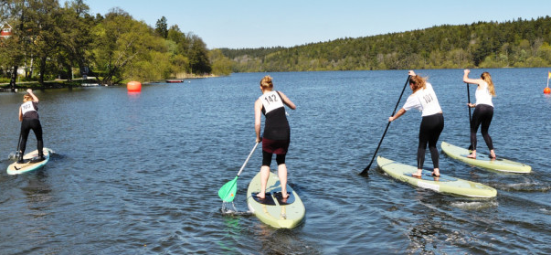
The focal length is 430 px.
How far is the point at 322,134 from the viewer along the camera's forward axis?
20.5 m

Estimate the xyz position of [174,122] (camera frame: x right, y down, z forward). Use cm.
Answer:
(-644, -35, 2697)

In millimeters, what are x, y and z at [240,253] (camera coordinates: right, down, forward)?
(-567, 2059, 6934)

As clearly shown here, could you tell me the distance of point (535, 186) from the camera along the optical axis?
10.3 m

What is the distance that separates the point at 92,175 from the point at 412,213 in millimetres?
9153

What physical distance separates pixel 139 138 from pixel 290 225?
14.0 meters

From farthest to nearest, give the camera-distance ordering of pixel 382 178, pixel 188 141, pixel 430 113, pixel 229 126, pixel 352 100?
1. pixel 352 100
2. pixel 229 126
3. pixel 188 141
4. pixel 382 178
5. pixel 430 113

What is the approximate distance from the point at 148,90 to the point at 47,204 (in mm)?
61078

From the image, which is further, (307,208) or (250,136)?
(250,136)

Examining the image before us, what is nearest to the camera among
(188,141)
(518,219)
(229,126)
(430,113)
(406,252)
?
(406,252)

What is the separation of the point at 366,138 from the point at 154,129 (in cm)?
1165

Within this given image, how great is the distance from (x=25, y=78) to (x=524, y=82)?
271 ft

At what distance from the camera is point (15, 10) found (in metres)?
59.9

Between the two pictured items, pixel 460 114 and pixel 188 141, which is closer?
pixel 188 141

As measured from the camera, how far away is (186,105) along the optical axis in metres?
40.2

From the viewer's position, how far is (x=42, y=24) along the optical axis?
6323 cm

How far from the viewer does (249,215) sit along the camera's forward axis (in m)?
8.86

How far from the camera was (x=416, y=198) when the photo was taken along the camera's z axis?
975 cm

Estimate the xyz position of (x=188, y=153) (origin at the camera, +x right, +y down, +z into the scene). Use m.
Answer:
(-3.32, 0.98, 16.25)

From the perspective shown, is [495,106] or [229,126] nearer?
[229,126]

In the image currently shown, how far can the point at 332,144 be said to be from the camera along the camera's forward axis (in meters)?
17.5

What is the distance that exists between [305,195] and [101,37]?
79.3 m

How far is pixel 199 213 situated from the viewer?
9.09 meters
